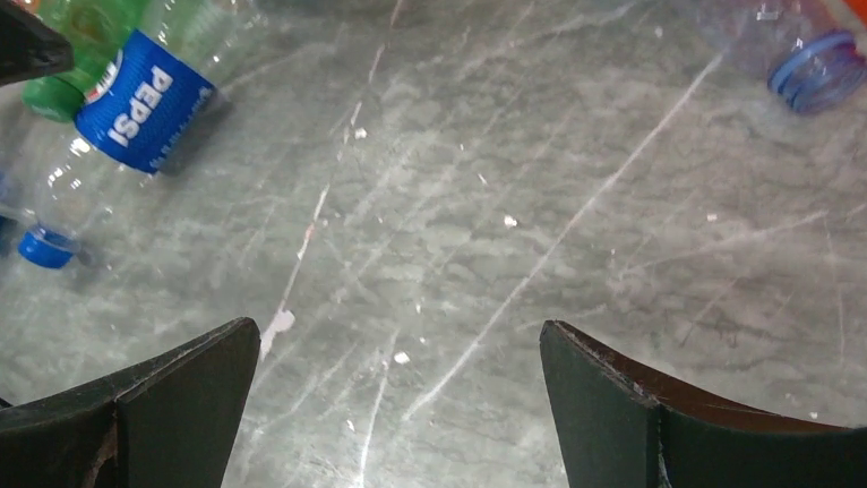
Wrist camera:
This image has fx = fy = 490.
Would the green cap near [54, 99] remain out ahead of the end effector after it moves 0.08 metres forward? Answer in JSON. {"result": true}
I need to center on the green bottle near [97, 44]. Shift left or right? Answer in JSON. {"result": "left"}
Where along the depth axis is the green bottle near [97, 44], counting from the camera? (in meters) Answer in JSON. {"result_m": 0.331}
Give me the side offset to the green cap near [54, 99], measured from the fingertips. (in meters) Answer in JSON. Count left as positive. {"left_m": 0.225}
